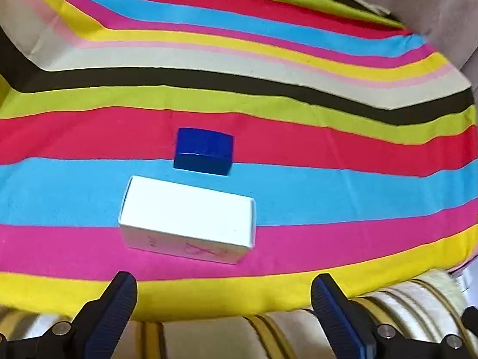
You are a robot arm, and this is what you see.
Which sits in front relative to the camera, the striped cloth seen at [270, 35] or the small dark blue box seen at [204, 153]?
The small dark blue box
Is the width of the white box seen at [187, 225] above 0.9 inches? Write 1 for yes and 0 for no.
1
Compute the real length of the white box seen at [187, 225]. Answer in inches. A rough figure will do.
3 inches
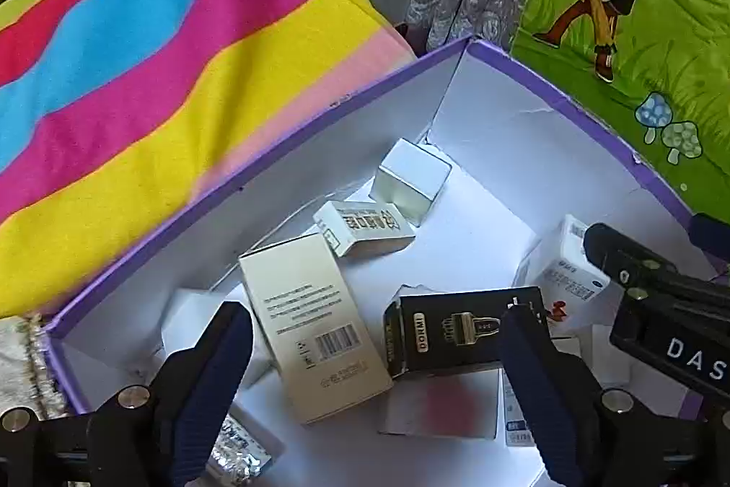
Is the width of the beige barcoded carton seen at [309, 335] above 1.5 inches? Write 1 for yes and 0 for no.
1
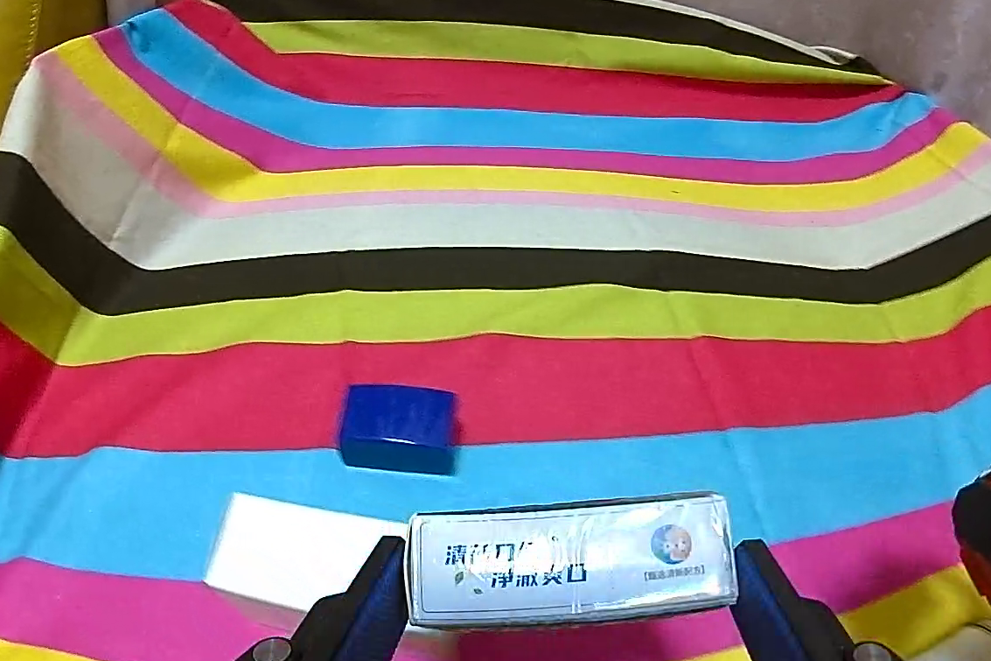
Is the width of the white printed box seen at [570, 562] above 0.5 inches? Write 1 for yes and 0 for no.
1
